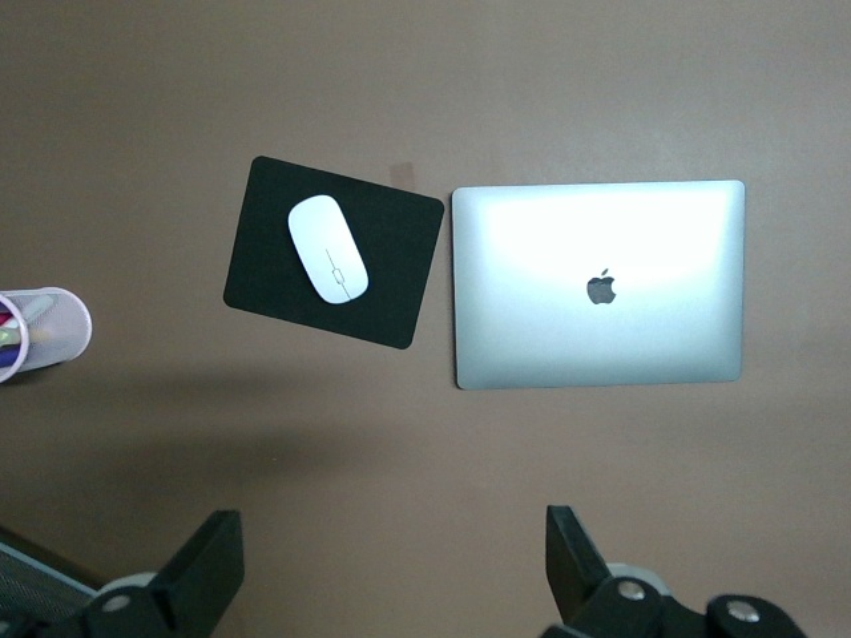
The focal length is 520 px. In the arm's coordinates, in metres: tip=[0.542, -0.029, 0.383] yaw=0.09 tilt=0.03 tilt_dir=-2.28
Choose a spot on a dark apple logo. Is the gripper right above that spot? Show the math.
Dark apple logo: pixel (601, 293)
Where the gripper would land: (427, 344)
Error right in the image ≈ 0.183 m
Error up in the image ≈ 0.051 m
Image right, in the arm's axes = (cos(yaw), sin(yaw)) = (cos(0.09), sin(0.09)) = (0.996, 0.090)
Image up, in the arm's axes = (-sin(yaw), cos(yaw)) = (-0.090, 0.996)
Move = error right × image right + error up × image up = 0.183 × (0.996, 0.090) + 0.051 × (-0.090, 0.996) = (0.178, 0.067) m
New position = tip + move = (0.542, -0.029) + (0.178, 0.067) = (0.720, 0.038) m
Length of the move = √(0.178² + 0.067²) = 0.190 m
Lined up (within 0.02 m)? 0.190 ≥ 0.02, so no
